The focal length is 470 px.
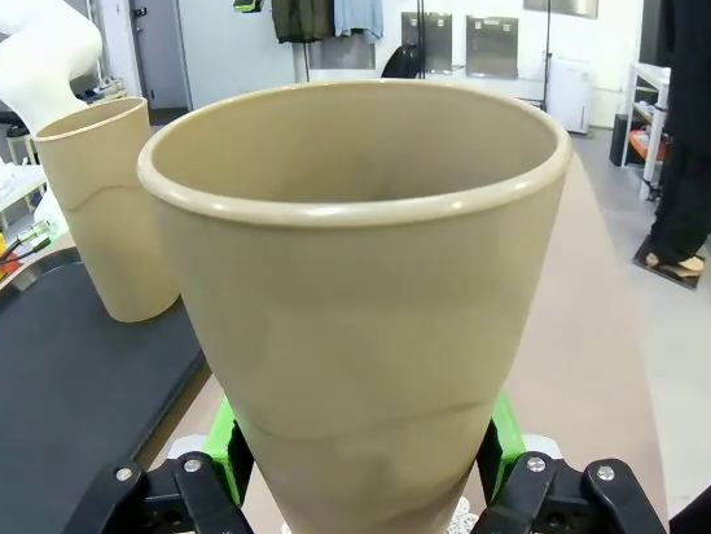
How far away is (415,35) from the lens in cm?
348.5

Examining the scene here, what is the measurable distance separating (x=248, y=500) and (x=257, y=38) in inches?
163.40

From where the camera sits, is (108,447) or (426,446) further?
(108,447)

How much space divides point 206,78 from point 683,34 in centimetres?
383.8

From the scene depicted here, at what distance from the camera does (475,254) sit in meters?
0.07

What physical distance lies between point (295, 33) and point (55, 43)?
328.2 cm

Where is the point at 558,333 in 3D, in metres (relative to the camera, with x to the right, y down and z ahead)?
(0.141, 0.046, 0.304)

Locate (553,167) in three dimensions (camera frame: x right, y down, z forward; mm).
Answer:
(31, -16, 69)

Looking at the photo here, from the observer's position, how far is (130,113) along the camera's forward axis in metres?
0.27

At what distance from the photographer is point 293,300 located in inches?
2.58

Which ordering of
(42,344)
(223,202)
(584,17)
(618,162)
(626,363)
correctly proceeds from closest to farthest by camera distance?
(223,202) < (626,363) < (42,344) < (618,162) < (584,17)

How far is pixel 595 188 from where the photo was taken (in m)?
2.53

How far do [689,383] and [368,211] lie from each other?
1718 mm

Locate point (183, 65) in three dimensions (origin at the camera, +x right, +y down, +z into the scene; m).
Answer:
(-1.627, -1.906, 3.977)

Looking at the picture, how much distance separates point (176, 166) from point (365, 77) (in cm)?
404.0

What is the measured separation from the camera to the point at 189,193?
65 mm

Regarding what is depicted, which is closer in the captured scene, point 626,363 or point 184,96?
point 626,363

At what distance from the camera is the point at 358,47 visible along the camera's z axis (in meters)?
3.68

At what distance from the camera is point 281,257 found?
63 mm

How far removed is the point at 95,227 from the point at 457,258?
0.29 metres

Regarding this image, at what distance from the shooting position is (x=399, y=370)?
0.239ft

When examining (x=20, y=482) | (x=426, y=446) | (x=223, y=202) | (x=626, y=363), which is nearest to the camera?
(x=223, y=202)

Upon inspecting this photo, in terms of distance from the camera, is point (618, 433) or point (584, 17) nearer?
point (618, 433)
